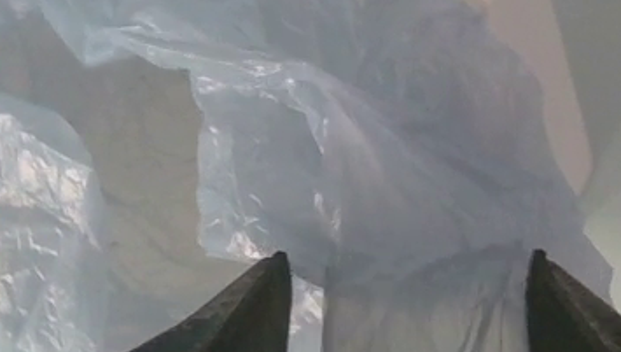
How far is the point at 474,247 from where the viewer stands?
0.165m

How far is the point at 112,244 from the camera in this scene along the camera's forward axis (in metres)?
0.223

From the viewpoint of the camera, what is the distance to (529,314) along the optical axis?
0.135 metres

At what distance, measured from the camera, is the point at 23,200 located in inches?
9.32

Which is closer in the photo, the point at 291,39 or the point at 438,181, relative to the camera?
the point at 438,181

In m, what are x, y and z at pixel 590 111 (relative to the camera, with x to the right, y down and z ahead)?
(0.168, -0.039, 0.435)

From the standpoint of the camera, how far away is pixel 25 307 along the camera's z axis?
22.6 centimetres

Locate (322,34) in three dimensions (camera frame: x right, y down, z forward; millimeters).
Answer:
(3, -34, 185)

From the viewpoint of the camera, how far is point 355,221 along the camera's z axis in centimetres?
16.6

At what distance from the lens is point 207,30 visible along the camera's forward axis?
0.199 meters

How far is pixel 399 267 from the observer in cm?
16.6

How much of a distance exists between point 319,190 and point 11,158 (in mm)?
116

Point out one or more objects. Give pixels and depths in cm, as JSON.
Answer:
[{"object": "bag", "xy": [436, 345], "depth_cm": 16.5}]

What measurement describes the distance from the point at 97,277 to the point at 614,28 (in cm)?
34.4

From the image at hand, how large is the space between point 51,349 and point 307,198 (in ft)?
0.314

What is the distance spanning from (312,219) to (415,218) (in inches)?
0.90
